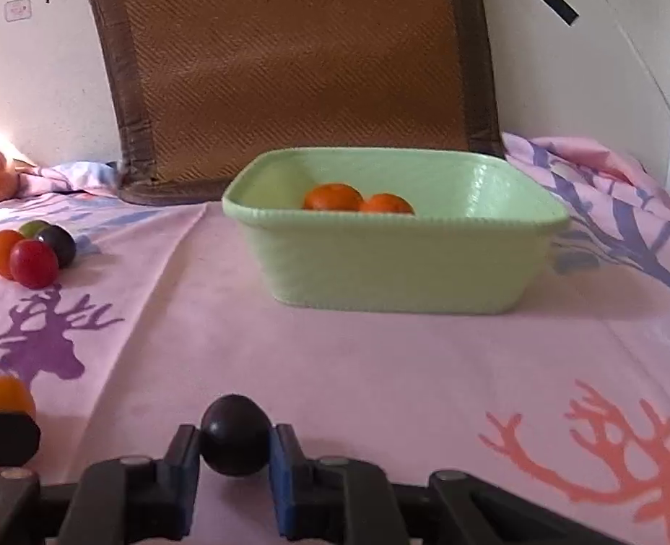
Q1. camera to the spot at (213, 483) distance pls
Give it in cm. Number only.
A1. 16.2

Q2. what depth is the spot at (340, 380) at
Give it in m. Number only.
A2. 0.215

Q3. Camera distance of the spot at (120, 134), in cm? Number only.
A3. 53.1

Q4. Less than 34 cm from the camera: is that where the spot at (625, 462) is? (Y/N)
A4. Y.

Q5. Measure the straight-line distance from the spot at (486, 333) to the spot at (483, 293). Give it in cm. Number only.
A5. 2.0

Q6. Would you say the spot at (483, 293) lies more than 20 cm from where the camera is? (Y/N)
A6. Y.

